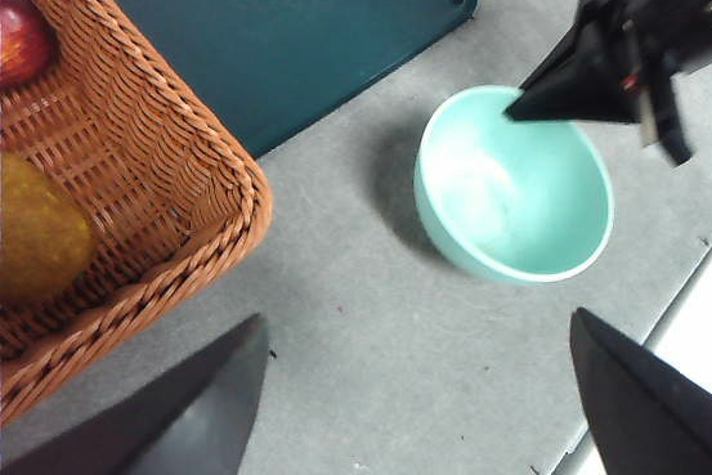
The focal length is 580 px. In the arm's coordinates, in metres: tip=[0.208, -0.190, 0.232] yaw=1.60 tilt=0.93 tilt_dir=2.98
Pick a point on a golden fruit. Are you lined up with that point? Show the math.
Golden fruit: pixel (37, 228)
Spot straight below the gripper: (323, 458)
Error right in the image ~ -0.137 m
Error up in the image ~ 0.080 m
Image right, in the arm's axes = (cos(yaw), sin(yaw)) = (cos(1.60), sin(1.60)) = (-0.029, 1.000)
Image up, in the arm's axes = (-sin(yaw), cos(yaw)) = (-1.000, -0.029)
Move = error right * image right + error up * image up = -0.137 * (-0.029, 1.000) + 0.080 * (-1.000, -0.029) = (-0.076, -0.139) m
Goal = tip + move = (0.208, -0.190) + (-0.076, -0.139) = (0.132, -0.329) m
Length of the move = sqrt((-0.076)**2 + (-0.139)**2) = 0.158 m
Lined up (within 0.02 m)? 0.158 >= 0.02, so no
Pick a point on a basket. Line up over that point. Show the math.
Basket: pixel (143, 187)
Spot straight below the gripper: (323, 458)
Error right in the image ~ -0.112 m
Error up in the image ~ 0.132 m
Image right, in the arm's axes = (cos(yaw), sin(yaw)) = (cos(1.60), sin(1.60)) = (-0.029, 1.000)
Image up, in the arm's axes = (-sin(yaw), cos(yaw)) = (-1.000, -0.029)
Move = error right * image right + error up * image up = -0.112 * (-0.029, 1.000) + 0.132 * (-1.000, -0.029) = (-0.129, -0.116) m
Goal = tip + move = (0.208, -0.190) + (-0.129, -0.116) = (0.079, -0.306) m
Length of the move = sqrt((-0.129)**2 + (-0.116)**2) = 0.173 m
Lined up before moving (within 0.02 m)? 0.173 >= 0.02, so no
